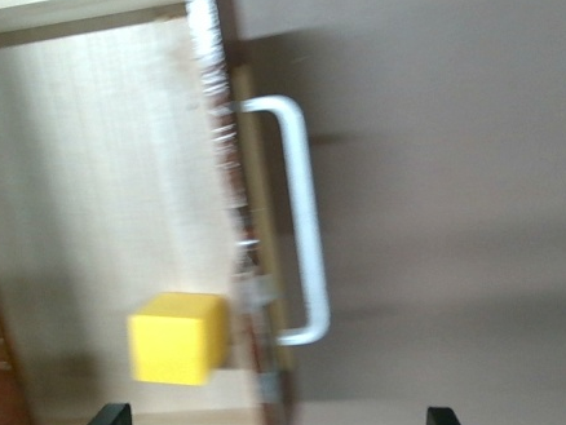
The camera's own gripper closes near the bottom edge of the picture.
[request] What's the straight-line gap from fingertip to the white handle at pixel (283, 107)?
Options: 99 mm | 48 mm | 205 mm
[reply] 205 mm
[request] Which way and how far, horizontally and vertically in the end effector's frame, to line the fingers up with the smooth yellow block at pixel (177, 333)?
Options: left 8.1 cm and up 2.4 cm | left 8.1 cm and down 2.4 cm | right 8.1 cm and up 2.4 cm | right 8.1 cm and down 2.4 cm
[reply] left 8.1 cm and down 2.4 cm
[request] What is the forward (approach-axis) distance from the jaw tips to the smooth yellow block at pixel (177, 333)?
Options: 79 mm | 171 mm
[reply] 171 mm
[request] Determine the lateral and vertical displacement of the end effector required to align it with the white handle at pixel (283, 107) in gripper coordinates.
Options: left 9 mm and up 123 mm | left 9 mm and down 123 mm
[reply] left 9 mm and up 123 mm
